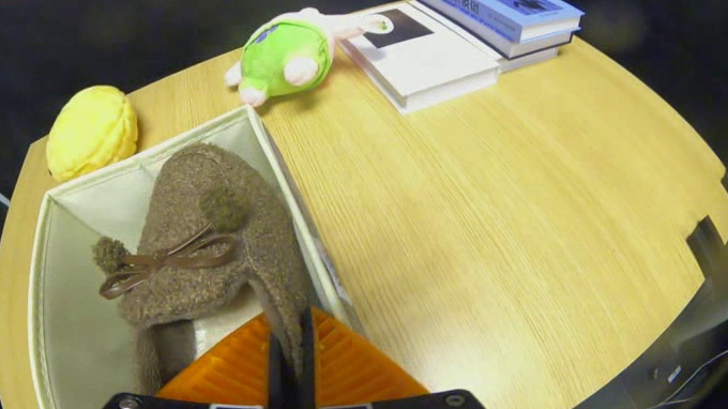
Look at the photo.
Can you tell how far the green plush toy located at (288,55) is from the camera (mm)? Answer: 372 mm
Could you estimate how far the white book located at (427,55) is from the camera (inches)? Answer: 17.8 in
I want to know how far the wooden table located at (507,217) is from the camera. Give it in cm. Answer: 34.5 cm
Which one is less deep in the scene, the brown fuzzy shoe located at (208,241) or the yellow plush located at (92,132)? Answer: the brown fuzzy shoe
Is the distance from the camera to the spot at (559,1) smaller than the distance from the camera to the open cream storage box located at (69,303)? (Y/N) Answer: N
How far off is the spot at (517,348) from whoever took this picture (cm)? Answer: 27.7 cm
